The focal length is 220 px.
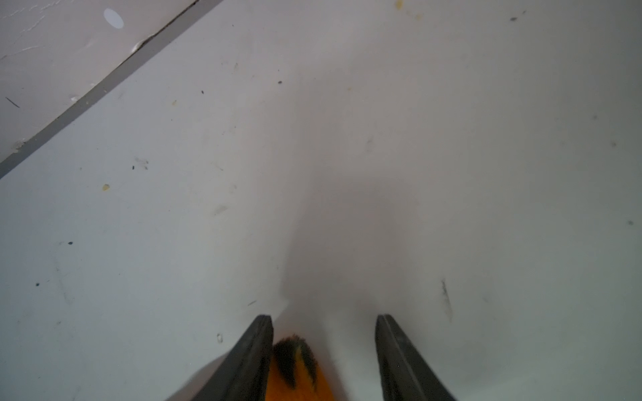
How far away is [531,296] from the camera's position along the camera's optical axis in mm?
89

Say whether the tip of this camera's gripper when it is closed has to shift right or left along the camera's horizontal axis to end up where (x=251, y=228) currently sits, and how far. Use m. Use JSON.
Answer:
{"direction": "left", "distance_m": 0.037}

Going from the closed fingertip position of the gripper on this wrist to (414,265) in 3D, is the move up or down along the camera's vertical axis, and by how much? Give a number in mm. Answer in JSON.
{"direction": "up", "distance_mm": 23}

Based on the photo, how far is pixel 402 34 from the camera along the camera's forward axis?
11.1 centimetres

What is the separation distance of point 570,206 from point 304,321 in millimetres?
120

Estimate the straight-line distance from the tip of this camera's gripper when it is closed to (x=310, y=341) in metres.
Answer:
0.017

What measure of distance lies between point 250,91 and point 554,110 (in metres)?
0.142

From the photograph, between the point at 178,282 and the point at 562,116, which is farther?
the point at 178,282

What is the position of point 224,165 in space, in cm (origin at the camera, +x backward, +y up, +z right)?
(-12.5, 1.7, -5.3)

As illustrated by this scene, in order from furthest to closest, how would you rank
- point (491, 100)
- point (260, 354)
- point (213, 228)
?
point (213, 228), point (491, 100), point (260, 354)

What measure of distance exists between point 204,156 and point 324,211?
0.249 ft

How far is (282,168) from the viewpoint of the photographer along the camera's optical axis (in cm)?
11.7

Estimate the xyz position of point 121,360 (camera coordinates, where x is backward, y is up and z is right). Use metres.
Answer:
(-0.126, -0.085, -0.112)

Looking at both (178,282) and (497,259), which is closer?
(497,259)

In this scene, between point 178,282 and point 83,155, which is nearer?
point 178,282

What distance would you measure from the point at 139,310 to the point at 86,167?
97 millimetres

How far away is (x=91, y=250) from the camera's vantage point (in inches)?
5.48

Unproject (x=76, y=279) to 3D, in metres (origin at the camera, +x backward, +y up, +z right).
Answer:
(-0.139, -0.047, -0.152)

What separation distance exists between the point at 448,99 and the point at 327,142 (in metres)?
0.058

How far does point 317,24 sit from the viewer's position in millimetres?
121

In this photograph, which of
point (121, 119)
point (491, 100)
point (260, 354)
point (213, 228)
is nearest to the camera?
point (260, 354)

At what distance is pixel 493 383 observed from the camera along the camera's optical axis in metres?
0.089

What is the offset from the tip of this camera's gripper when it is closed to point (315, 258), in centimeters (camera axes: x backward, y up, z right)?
(-1.3, 2.4, -0.3)

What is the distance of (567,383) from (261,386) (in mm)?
113

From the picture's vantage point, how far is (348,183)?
0.109 metres

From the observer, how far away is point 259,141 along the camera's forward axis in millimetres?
121

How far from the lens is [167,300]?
0.124 metres
